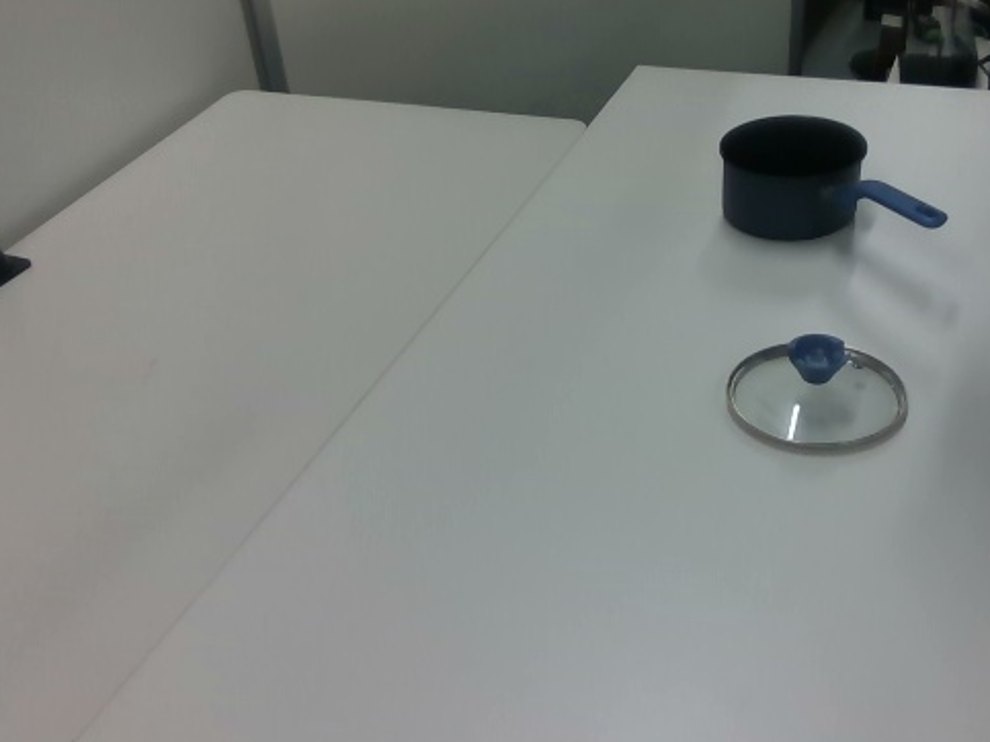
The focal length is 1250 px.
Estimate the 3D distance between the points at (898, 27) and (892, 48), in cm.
1.9
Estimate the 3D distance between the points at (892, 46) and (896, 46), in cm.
0.3
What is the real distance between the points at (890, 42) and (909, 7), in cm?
3.4
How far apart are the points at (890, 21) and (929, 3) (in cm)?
10.2
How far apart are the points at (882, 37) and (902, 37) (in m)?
0.017
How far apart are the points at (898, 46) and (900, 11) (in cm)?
4.6
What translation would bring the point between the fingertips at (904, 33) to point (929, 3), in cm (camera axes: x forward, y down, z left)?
1.9, -3.3, -2.7
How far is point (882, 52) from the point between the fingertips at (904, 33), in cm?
4.9
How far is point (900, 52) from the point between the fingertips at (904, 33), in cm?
5.0
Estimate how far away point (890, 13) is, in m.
1.025
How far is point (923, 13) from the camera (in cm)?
112.8
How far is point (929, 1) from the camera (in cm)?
111.9
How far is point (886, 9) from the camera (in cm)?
102.2
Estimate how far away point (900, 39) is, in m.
1.056
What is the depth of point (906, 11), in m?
1.033
